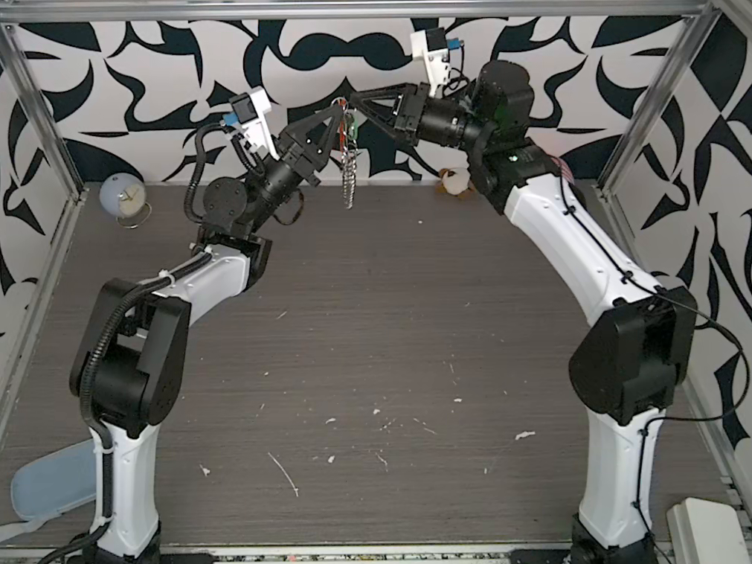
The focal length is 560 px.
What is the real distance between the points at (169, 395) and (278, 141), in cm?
35.5
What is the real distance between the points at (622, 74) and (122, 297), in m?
1.012
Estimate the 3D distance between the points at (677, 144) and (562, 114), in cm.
21.4
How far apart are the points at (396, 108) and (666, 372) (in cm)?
42.9
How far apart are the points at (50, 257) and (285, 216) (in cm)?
63.9
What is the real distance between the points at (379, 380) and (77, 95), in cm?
79.5
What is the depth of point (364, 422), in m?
0.905
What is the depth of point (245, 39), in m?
1.026
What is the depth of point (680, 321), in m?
0.530
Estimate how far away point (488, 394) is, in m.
0.934
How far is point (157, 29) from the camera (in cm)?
101.0
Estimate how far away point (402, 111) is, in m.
0.727
